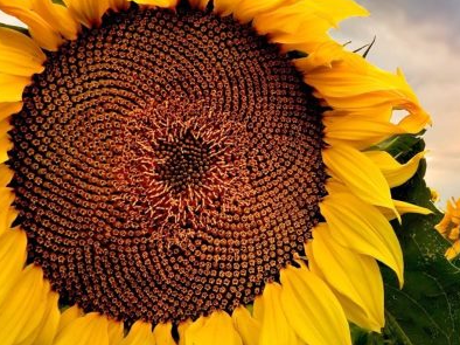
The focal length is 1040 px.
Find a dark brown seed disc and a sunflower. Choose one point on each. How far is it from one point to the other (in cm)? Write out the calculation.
Dark brown seed disc: pixel (166, 165), depth ≈ 51.6 cm
Sunflower: pixel (158, 180), depth ≈ 51.4 cm
Gap across the image ≈ 0.8 cm
Depth gap = 51.6 - 51.4 = 0.2 cm
Straight-line distance = √(gap across the image² + depth gap²) = √(0.8² + 0.2²) = 0.8 cm
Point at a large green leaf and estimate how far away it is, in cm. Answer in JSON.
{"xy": [431, 302], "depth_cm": 52.6}
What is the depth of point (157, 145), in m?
0.518
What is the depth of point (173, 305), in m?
0.520
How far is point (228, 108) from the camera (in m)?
0.526
